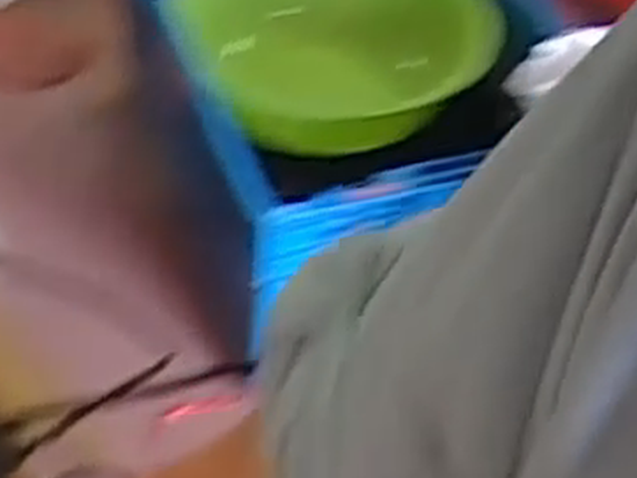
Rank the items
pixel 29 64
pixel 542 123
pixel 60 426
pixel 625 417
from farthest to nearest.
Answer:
1. pixel 29 64
2. pixel 60 426
3. pixel 542 123
4. pixel 625 417

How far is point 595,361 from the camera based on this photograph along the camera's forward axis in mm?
225

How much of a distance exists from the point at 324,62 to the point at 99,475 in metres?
0.95

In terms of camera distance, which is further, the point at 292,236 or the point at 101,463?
the point at 292,236

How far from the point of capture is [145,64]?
157.5cm

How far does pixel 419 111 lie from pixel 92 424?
2.461 feet

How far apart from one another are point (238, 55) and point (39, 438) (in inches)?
35.91

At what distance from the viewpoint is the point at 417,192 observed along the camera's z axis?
1.09 meters

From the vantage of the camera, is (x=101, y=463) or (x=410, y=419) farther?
(x=101, y=463)

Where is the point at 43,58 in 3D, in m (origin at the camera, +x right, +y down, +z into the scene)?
(-0.343, -0.225, 1.513)

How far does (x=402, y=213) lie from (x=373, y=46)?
1.471ft

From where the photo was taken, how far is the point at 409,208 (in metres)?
1.09

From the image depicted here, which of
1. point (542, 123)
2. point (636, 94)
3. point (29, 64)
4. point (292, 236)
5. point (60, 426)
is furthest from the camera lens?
point (29, 64)

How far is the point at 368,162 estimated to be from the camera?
4.263 ft

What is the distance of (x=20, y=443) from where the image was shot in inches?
21.21

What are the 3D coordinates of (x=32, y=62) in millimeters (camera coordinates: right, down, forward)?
(-357, -221, 1513)

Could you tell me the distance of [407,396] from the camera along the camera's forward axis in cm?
27.0

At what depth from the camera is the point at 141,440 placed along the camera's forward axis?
56.7cm

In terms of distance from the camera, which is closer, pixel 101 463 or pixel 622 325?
pixel 622 325

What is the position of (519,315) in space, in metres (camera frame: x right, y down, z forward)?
(0.039, 0.015, 0.244)

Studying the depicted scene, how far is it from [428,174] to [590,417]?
2.858ft

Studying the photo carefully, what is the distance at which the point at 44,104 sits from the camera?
1557mm

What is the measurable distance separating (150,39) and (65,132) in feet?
0.55
